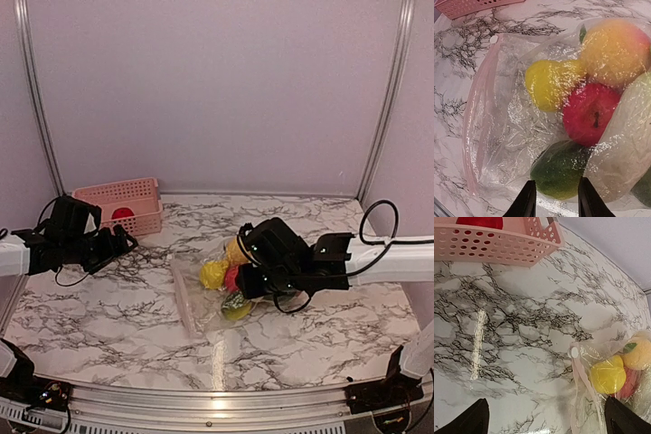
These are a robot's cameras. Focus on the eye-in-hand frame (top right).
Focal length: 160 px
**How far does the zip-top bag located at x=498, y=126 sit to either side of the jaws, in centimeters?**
Left: 9.3 cm

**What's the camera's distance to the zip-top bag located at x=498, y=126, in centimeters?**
24.4 cm

